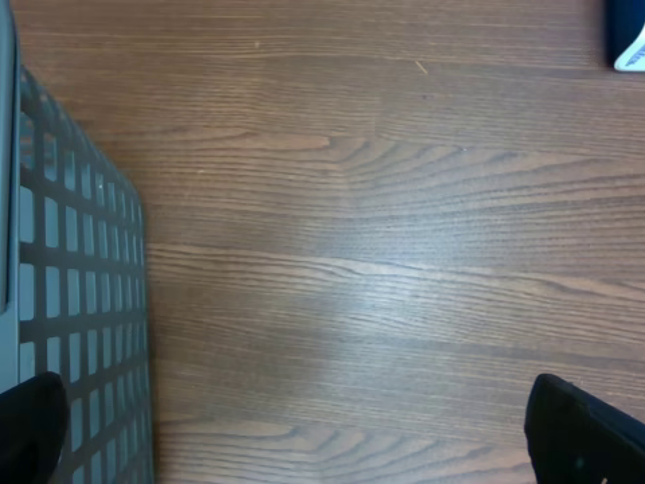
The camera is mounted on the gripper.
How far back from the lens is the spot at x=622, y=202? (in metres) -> ~0.443 metres
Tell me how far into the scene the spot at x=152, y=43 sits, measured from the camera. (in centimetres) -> ~45.7 centimetres
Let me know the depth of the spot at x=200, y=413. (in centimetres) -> ~41.2 centimetres
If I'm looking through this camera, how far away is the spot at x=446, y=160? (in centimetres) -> ~44.6 centimetres
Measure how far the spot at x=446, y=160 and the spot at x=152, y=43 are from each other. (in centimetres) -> ~33.4 centimetres
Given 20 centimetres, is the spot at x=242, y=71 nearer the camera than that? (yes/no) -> No
